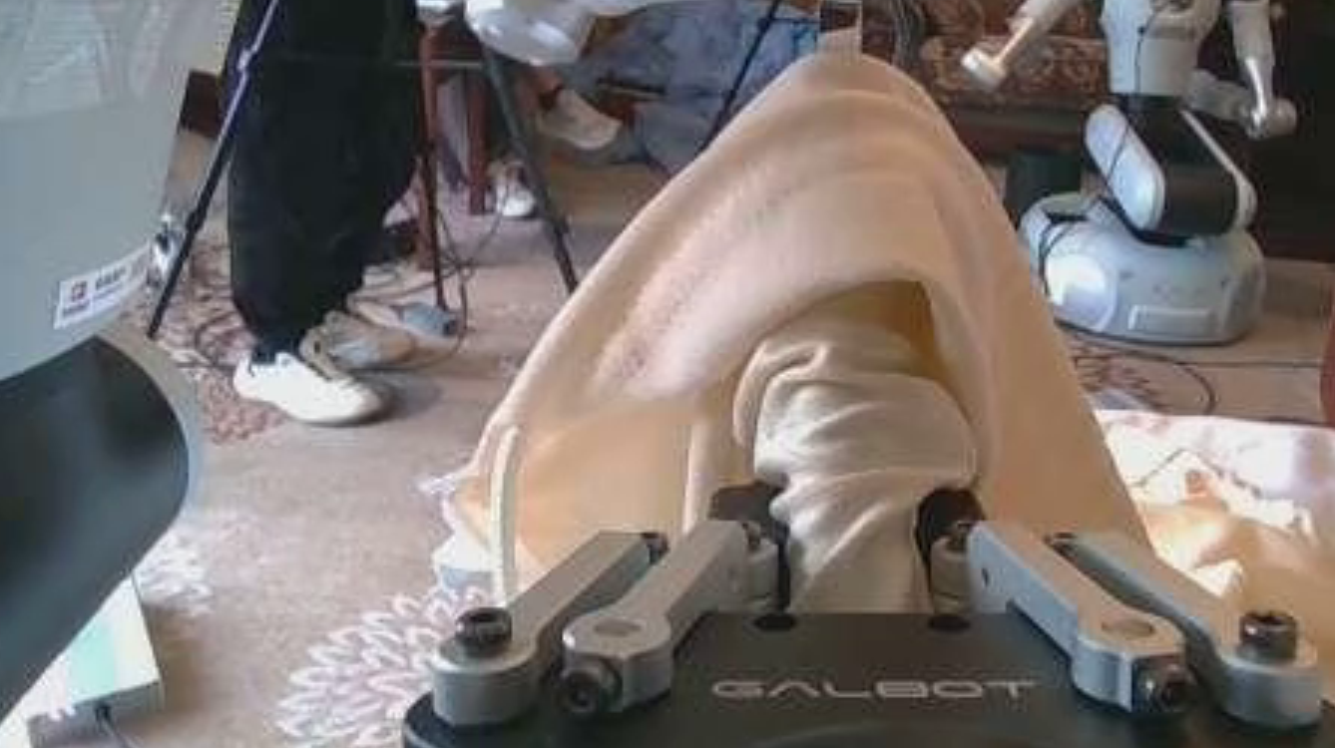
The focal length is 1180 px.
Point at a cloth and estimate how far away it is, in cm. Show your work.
Pixel: (327, 130)
Edge pixels: (238, 129), (409, 174)
Span in pixels = √((409 - 238)² + (174 - 129)²) = 177 px
Real span ≈ 29.2 cm
Depth = focal length · real span / span in pixels = 1180 · 29.2 / 177 = 194.7 cm
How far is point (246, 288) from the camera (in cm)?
199.3
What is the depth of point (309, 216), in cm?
193.4
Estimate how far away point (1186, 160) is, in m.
2.657
